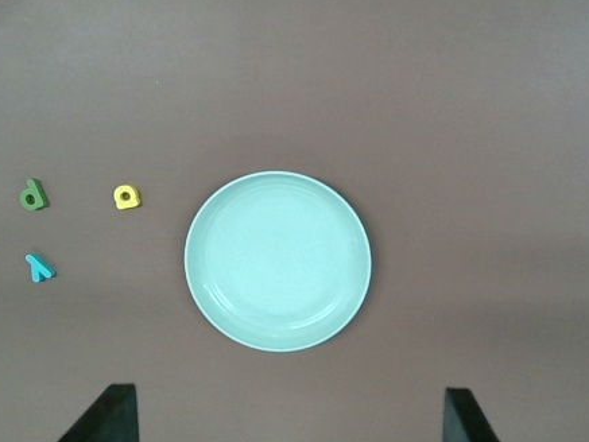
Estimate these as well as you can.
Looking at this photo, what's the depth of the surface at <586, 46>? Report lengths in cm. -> around 50.4 cm
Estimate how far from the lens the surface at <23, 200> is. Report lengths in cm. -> around 59.1 cm
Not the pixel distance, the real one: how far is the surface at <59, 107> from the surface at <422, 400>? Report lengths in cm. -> around 51.9 cm
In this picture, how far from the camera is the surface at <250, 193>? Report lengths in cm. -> around 56.0 cm
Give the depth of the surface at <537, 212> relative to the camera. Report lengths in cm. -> around 54.2 cm
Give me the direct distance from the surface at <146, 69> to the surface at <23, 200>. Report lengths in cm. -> around 20.0 cm
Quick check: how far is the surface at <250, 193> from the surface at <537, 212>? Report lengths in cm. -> around 30.8 cm
